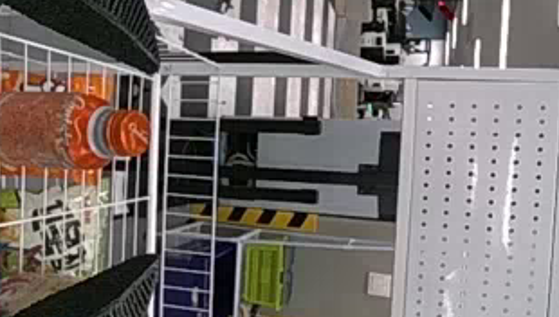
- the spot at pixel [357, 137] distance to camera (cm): 214.8
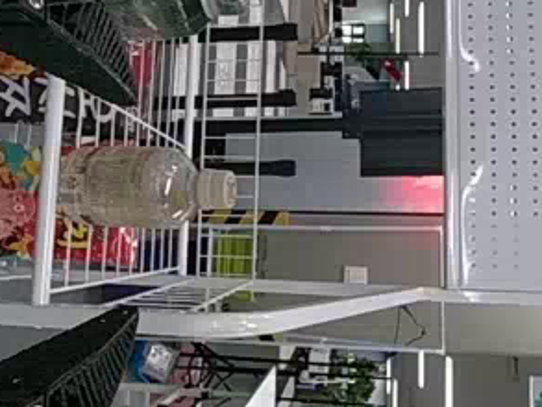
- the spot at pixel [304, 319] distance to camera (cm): 31.4
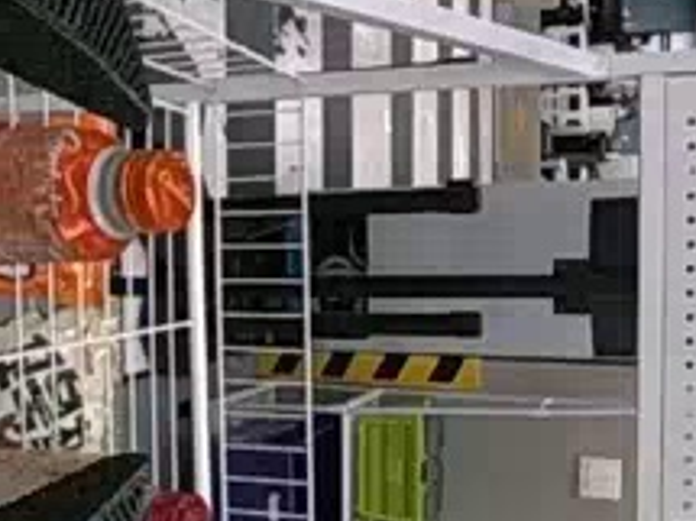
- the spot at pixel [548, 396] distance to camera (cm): 211.9
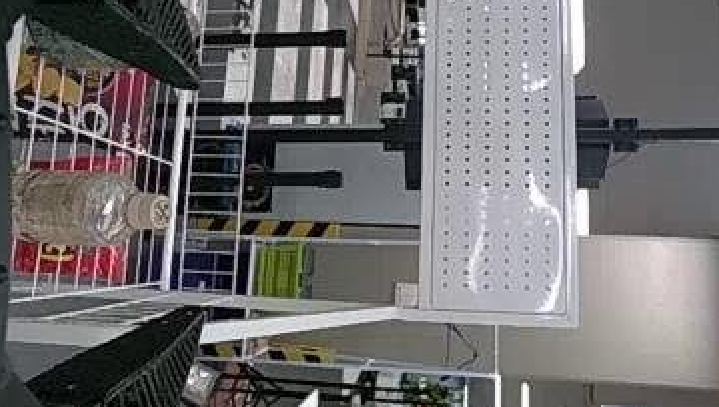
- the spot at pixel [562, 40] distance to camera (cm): 55.2
